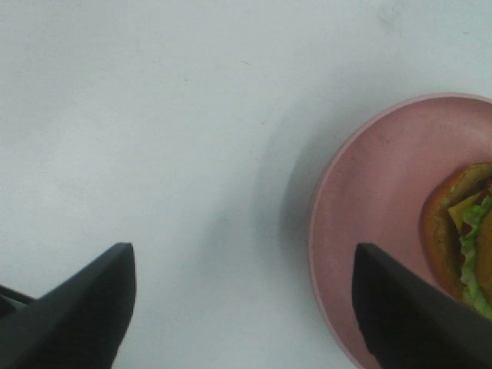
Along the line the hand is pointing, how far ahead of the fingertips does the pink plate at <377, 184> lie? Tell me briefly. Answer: 157 millimeters more.
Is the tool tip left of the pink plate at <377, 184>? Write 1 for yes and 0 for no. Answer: 1
